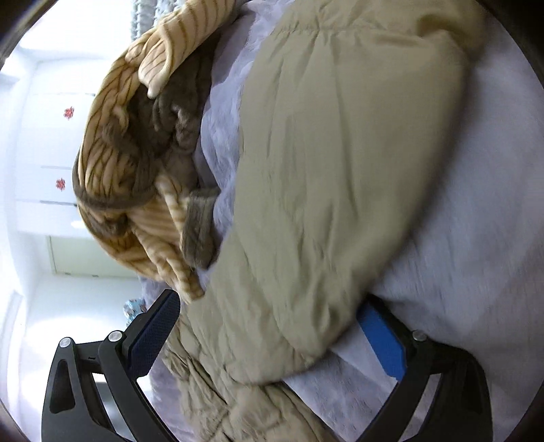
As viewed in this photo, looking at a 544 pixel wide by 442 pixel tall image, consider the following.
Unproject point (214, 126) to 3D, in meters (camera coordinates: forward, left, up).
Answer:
(0.215, 0.060, 0.118)

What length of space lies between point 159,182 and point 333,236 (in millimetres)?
335

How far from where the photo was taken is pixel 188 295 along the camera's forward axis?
37.1 cm

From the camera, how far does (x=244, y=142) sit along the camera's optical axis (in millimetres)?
155

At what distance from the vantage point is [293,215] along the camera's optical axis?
0.364 feet

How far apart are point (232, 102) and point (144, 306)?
5.327 feet

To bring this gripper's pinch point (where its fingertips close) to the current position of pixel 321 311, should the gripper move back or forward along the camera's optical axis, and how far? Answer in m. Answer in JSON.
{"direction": "back", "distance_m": 0.029}

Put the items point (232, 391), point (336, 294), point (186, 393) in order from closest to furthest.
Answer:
point (336, 294) < point (232, 391) < point (186, 393)

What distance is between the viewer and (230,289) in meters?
0.23

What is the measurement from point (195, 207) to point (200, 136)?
0.366ft

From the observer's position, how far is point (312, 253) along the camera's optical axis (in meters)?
0.10

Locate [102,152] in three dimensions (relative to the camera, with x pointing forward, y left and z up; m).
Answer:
(0.258, 0.280, 0.132)

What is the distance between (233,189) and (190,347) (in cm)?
30.6

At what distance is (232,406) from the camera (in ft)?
0.72

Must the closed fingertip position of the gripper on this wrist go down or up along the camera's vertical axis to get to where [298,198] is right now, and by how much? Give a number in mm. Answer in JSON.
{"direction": "up", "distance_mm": 52}

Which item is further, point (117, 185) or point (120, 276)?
point (120, 276)

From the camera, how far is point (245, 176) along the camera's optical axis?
162 mm

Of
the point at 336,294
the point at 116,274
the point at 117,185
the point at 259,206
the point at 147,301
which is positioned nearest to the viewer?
the point at 336,294

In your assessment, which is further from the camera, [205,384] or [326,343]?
[205,384]

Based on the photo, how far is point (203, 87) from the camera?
0.767ft

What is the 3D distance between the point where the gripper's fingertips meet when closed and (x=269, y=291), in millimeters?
33

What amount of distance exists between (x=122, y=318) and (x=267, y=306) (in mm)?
2779

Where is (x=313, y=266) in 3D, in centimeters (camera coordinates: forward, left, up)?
(10.2, -2.4, -1.9)

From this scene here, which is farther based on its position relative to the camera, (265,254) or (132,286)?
(132,286)

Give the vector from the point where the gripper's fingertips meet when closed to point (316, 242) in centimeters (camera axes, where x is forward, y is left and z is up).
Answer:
(-3.1, -2.3, 3.0)

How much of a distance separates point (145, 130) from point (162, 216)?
0.16m

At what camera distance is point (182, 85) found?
0.730 feet
